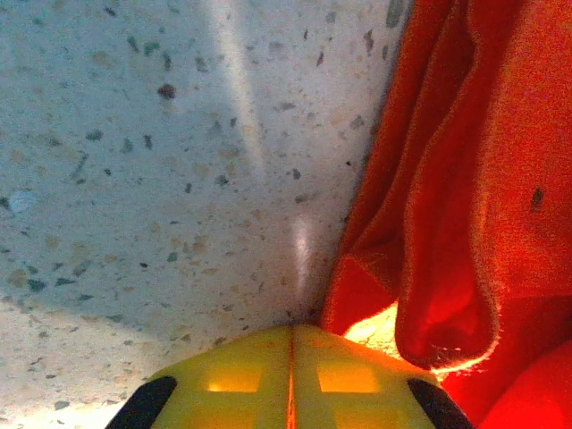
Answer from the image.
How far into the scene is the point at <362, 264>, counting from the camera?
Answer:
Somewhere near 7.6 centimetres.
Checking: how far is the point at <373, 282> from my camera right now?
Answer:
Roughly 8.3 centimetres from the viewpoint.
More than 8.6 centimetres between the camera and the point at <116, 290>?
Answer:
No
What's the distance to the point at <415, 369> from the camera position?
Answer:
I'd estimate 6.5 centimetres.
